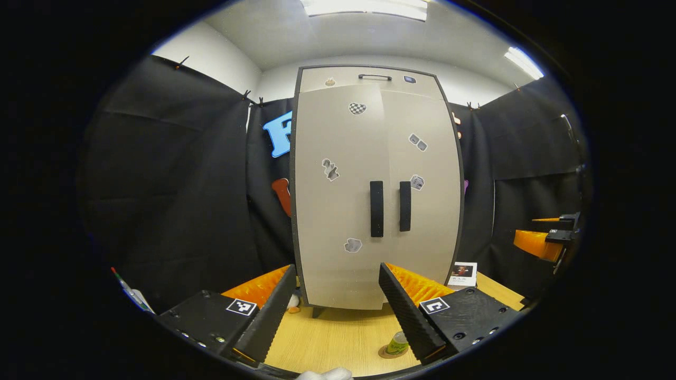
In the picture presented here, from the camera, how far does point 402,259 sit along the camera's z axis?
0.43 m

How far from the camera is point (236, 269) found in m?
0.85

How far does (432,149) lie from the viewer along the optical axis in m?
0.41

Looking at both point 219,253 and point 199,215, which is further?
point 219,253

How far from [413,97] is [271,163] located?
0.99 metres

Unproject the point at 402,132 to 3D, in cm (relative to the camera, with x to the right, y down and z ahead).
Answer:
(18.1, -18.7, 41.5)

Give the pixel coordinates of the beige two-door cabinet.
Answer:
(338, 200)

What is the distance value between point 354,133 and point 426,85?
15.60 inches

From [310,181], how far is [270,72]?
1994 millimetres

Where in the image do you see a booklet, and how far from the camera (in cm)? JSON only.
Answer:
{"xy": [461, 274], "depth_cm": 56.2}

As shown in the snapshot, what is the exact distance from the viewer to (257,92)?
4.643ft

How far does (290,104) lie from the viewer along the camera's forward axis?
1056 mm

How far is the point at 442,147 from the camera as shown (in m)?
0.41

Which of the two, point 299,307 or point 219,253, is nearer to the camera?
point 299,307

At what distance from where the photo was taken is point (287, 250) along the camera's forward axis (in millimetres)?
1148

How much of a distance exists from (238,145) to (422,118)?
3.523 feet

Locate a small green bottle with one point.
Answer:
(397, 344)

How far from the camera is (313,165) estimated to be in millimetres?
421

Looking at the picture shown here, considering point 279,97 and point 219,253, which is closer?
point 219,253

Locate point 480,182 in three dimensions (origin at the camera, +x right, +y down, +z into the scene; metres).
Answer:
(1.027, -0.076, 0.879)

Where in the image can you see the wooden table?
(338, 338)
